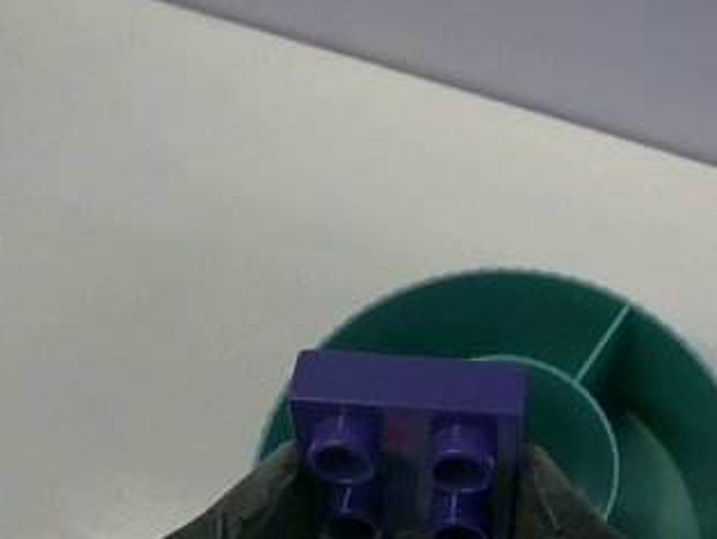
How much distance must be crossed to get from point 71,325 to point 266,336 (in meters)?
0.09

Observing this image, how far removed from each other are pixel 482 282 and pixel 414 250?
12.1 cm

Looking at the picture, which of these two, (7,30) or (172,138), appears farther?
(7,30)

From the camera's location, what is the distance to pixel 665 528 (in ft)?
0.95

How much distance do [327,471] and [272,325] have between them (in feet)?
0.91

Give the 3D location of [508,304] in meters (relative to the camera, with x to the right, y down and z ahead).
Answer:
(0.050, 0.012, 0.294)

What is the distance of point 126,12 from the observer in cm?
50.9

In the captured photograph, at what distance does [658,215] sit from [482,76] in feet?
0.36

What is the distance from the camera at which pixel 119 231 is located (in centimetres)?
43.3

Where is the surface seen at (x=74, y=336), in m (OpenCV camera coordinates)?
(-0.124, 0.030, 0.407)

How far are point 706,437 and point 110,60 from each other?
0.36 meters

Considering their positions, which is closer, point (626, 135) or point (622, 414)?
point (622, 414)

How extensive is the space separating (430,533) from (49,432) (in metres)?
0.30

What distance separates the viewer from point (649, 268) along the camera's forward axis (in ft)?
1.26

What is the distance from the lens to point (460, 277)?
283mm

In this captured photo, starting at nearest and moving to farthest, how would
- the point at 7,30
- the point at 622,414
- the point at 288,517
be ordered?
1. the point at 288,517
2. the point at 622,414
3. the point at 7,30

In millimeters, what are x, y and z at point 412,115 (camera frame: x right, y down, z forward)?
(27, -74, 446)

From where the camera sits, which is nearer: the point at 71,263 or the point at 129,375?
the point at 129,375

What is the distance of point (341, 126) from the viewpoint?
44.8cm

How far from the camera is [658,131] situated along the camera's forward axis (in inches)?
16.21

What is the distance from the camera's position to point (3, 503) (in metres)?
0.37

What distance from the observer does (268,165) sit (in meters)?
0.44

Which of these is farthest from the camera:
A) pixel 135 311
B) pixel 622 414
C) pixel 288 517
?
pixel 135 311
